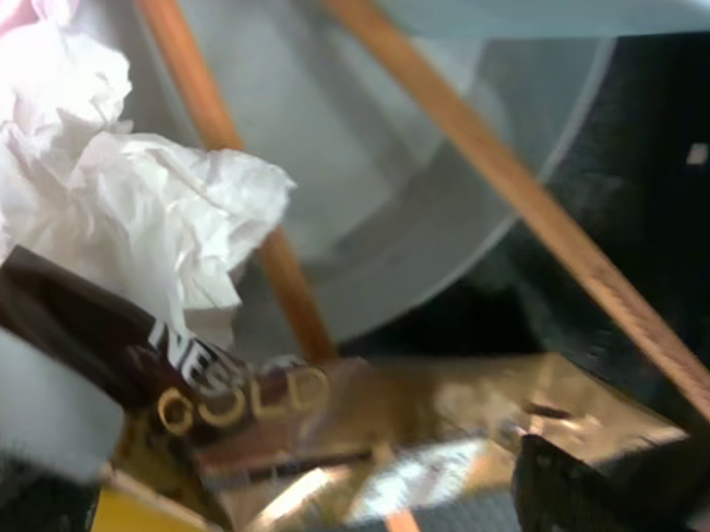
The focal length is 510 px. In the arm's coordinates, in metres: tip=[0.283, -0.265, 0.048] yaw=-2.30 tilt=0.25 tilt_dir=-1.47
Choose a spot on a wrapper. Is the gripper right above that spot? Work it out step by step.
Wrapper: pixel (284, 445)
Going straight down, the gripper lands at: (303, 465)
Gap right in the image ≈ -0.004 m
Gap up in the image ≈ 0.009 m
Image right, in the arm's axes = (cos(yaw), sin(yaw)) = (cos(-2.30), sin(-2.30)) = (-0.666, -0.746)
Image up, in the arm's axes = (-sin(yaw), cos(yaw)) = (0.746, -0.666)
Move = gap right × image right + gap up × image up = -0.004 × (-0.666, -0.746) + 0.009 × (0.746, -0.666) = (0.009, -0.003) m
New position = tip + move = (0.283, -0.265) + (0.009, -0.003) = (0.292, -0.268) m
Distance to move = √(0.009² + (-0.003)²) = 0.009 m
Lined up (within 0.02 m)? 0.009 < 0.02, so yes
